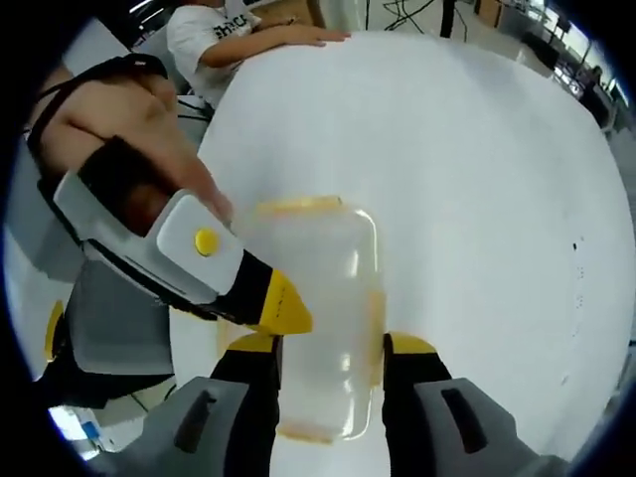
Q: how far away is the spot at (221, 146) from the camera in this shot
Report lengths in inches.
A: About 10.6 inches.
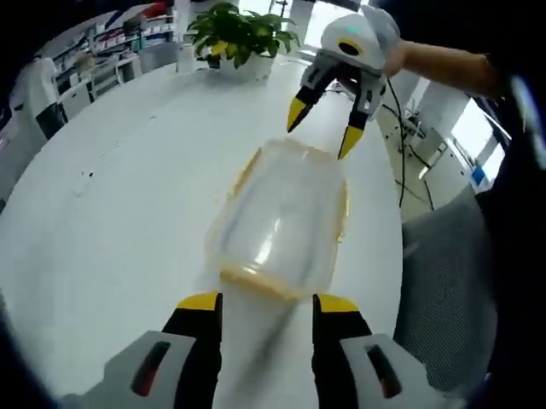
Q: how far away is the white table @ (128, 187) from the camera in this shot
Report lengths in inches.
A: About 8.6 inches.
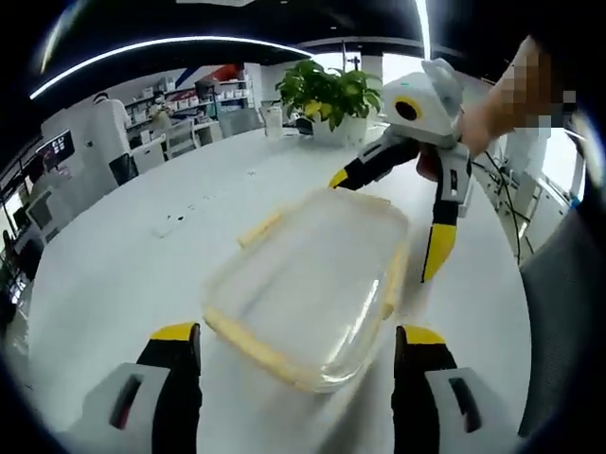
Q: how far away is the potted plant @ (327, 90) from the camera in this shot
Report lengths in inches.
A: About 20.2 inches.
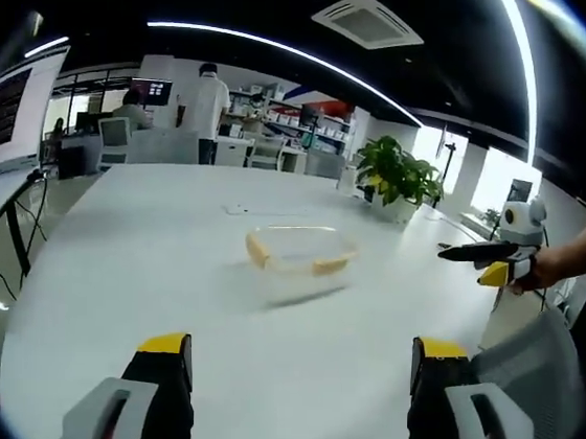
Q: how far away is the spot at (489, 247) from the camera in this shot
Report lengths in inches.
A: About 10.1 inches.
